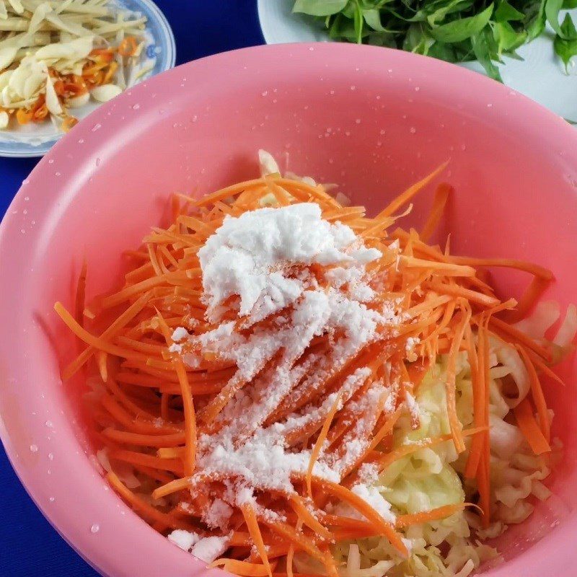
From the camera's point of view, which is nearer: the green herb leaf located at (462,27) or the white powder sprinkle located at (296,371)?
Of the green herb leaf located at (462,27) and the white powder sprinkle located at (296,371), the shallower in depth is the white powder sprinkle.

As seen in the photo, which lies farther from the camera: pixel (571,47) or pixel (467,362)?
Of pixel (571,47) and pixel (467,362), the one farther from the camera is pixel (571,47).

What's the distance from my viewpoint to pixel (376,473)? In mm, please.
Along the camera's viewing axis, pixel (376,473) is 360 mm out.

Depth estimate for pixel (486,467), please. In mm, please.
Pixel (486,467) is at a depth of 373 mm.

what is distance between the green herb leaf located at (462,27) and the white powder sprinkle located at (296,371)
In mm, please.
The vector from the green herb leaf located at (462,27) to the white powder sprinkle located at (296,371) has a length of 224 mm.

